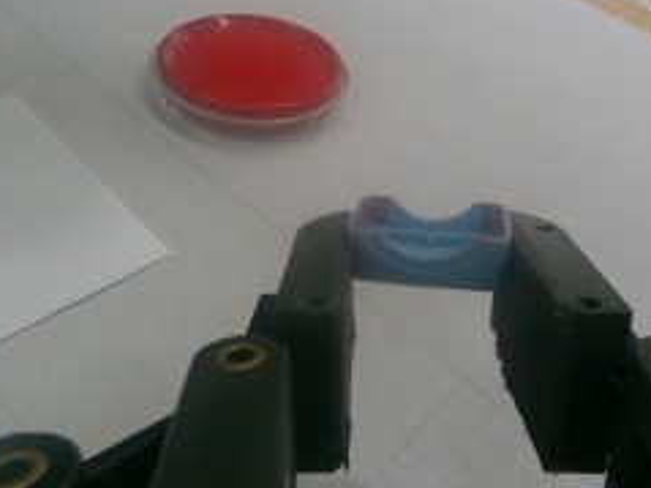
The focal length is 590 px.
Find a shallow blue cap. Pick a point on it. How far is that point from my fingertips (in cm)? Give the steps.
Where the fingertips would meet: pixel (419, 262), depth: about 11.2 cm
Shallow blue cap: pixel (429, 241), depth: about 8.4 cm
Forward = object depth - fingertip depth = 8.4 - 11.2 = -2.8 cm
Right of the fingertips: about -0.1 cm
Down from the fingertips: about -0.5 cm
Distance = sqrt(forward^2 + right^2 + down^2) = sqrt((-2.8)^2 + (-0.1)^2 + (-0.5)^2) = 2.8 cm
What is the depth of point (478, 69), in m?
0.301
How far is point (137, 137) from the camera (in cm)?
22.0
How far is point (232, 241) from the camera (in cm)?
19.3
